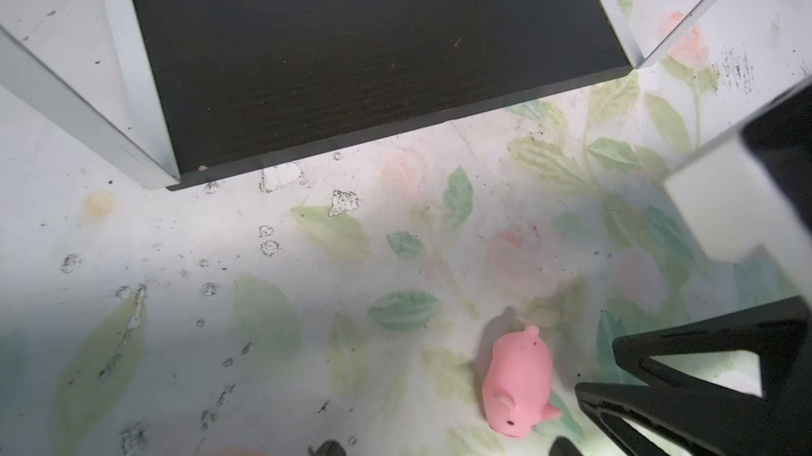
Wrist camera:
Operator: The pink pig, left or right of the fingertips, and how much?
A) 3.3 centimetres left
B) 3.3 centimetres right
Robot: B
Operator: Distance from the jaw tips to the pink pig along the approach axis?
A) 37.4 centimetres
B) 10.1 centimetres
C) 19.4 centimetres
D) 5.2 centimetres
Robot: D
